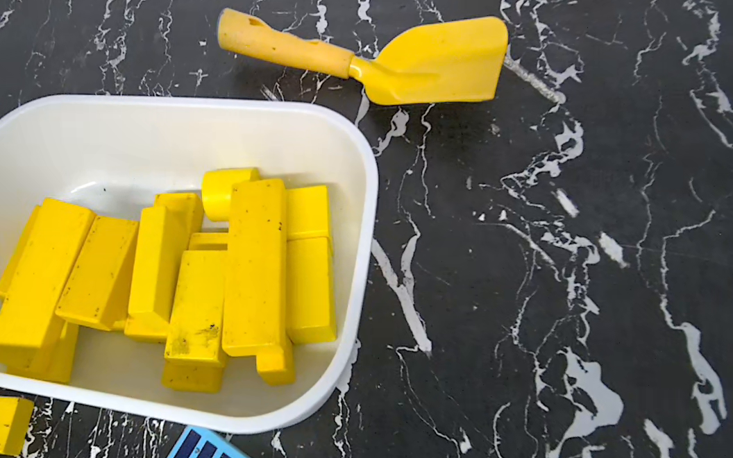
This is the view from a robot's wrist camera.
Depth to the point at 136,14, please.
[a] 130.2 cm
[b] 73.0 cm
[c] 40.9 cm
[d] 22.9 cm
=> [c]
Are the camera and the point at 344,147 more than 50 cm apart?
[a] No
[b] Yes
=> [a]
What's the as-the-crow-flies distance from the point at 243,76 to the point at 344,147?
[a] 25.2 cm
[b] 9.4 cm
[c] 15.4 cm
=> [c]
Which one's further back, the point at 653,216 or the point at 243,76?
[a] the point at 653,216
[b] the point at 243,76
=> [b]
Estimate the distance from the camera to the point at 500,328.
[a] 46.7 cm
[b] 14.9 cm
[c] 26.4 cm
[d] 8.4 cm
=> [c]
